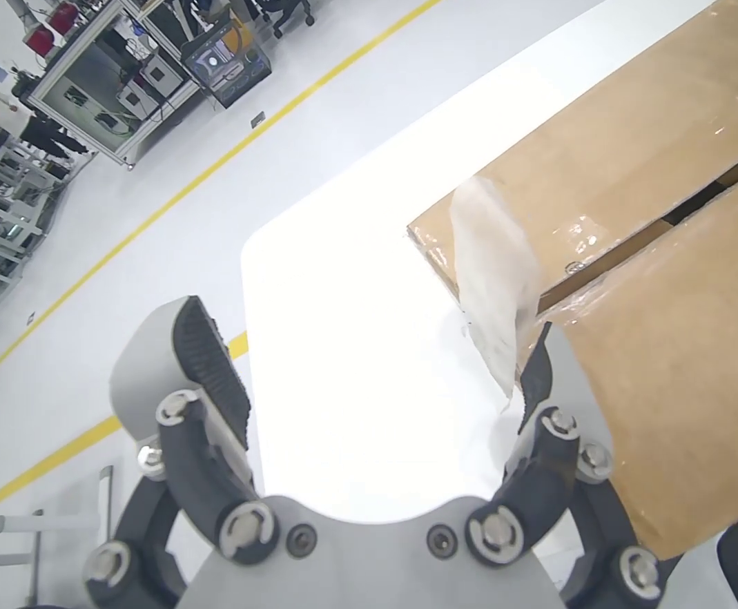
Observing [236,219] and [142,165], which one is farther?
[142,165]

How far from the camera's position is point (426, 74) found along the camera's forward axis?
5.264ft

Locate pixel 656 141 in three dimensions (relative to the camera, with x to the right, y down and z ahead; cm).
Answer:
(18.2, -10.4, 19.6)

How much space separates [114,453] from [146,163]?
2.526 m

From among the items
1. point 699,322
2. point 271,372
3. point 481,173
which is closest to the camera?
point 699,322

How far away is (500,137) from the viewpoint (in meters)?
0.456

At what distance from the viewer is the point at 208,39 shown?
7.253 feet

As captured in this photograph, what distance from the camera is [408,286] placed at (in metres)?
0.435

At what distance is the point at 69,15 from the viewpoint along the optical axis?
2593mm

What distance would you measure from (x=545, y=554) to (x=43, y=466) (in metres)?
2.649

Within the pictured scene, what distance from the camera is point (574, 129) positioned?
0.736ft

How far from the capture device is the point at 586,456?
0.077 meters

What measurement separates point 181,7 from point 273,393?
3116 mm

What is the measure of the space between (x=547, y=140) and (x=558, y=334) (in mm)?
187

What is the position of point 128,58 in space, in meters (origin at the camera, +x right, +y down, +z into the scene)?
(-2.102, -2.144, 2.752)

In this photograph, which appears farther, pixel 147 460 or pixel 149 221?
pixel 149 221

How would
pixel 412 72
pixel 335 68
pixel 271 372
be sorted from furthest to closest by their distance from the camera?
1. pixel 335 68
2. pixel 412 72
3. pixel 271 372

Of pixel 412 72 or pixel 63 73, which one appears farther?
pixel 63 73

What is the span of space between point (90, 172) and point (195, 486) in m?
5.072

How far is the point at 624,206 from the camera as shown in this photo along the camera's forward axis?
19.1cm

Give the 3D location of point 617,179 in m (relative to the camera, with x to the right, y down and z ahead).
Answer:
(0.156, -0.079, 0.198)

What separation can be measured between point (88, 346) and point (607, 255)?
2722 millimetres

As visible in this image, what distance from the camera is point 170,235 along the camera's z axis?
2132mm
